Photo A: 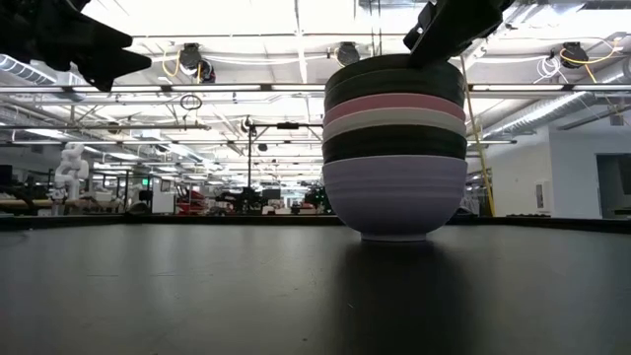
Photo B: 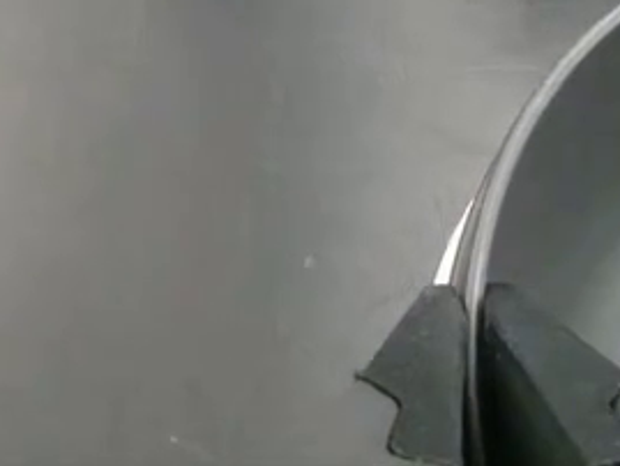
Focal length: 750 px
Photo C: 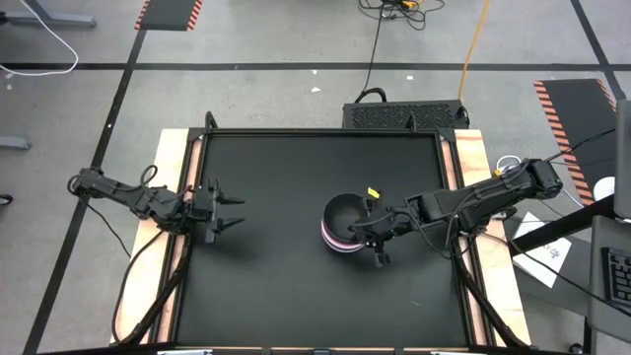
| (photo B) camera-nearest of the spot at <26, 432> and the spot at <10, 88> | The spot at <26, 432>. |
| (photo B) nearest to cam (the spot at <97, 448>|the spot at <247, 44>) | The spot at <97, 448>. |
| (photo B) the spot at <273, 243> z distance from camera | 0.284 meters. |
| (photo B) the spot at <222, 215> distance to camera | 0.290 meters. |
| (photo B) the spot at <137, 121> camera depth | 0.310 meters. |
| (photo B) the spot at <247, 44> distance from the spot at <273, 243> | 0.089 meters. |
